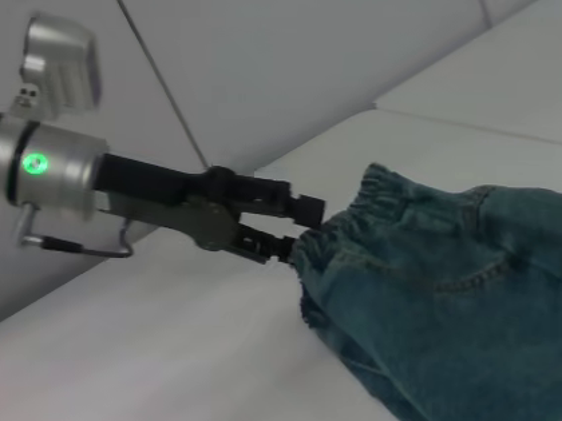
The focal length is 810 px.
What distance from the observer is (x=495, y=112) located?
773mm

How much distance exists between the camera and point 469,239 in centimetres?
55.3

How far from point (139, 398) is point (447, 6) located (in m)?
0.609

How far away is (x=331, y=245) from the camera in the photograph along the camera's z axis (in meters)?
0.578

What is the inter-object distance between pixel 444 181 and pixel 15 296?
46.7 cm

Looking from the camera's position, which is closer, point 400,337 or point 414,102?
point 400,337

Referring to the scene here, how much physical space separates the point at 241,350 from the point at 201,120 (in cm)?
36.0

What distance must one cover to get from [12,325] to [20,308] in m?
0.044

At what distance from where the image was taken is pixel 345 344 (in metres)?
0.539

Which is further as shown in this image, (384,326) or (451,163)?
(451,163)

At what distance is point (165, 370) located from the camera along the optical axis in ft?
2.041

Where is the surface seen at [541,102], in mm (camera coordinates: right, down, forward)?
(243, -101, 749)

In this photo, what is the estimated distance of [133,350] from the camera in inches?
26.48

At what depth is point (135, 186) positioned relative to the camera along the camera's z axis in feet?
1.628

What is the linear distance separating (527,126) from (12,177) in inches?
17.62

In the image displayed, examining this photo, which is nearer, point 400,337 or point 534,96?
point 400,337

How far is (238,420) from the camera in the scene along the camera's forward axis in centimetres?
52.9

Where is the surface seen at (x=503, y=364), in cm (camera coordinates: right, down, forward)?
(12.5, 8.6, 45.7)

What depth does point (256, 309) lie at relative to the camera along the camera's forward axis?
2.111 feet

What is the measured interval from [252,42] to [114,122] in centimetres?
17.4

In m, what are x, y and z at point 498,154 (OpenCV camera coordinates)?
(0.188, -0.048, 0.693)
